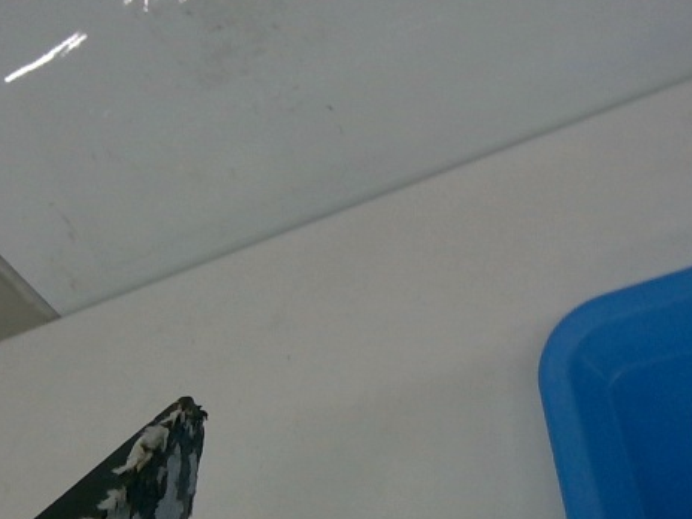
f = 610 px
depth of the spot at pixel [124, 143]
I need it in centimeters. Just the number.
45.2

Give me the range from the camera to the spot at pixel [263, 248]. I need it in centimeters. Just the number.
45.0

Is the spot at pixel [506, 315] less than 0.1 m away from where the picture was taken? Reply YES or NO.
NO

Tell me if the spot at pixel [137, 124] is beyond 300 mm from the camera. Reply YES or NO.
YES

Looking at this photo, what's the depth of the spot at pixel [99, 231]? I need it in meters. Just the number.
0.511

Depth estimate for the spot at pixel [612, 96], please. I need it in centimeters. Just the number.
35.7

